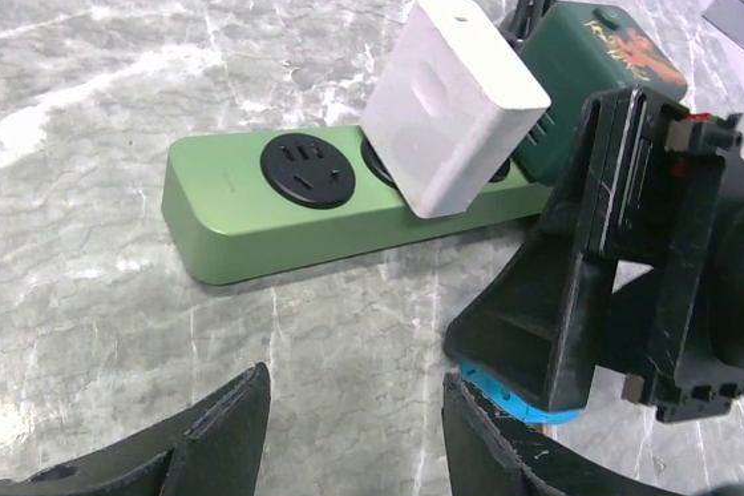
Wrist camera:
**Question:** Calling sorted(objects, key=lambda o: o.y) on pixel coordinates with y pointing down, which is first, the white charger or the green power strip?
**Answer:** The white charger.

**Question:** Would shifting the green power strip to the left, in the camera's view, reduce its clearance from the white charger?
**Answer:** No.

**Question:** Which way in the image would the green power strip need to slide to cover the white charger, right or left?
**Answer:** Right.

